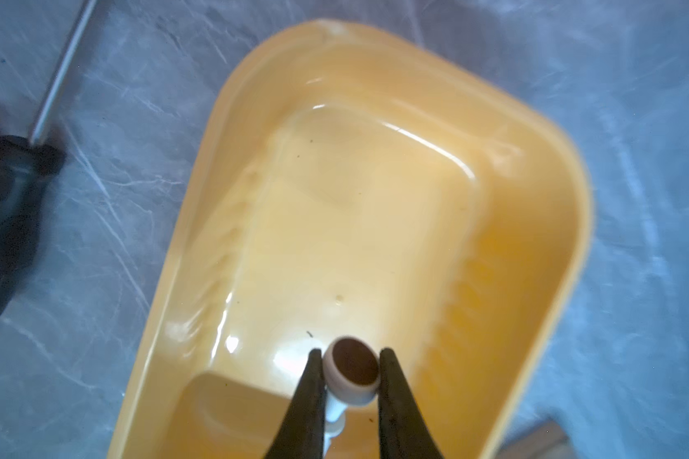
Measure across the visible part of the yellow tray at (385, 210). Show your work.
Physical size: about 16.4 cm
Edges: (177, 223), (548, 336)
Size in pixels = sqrt((548 - 177)^2 + (336 - 223)^2) = 388 px
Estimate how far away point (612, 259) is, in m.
0.21
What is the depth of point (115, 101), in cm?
15.0
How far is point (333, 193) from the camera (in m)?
0.17
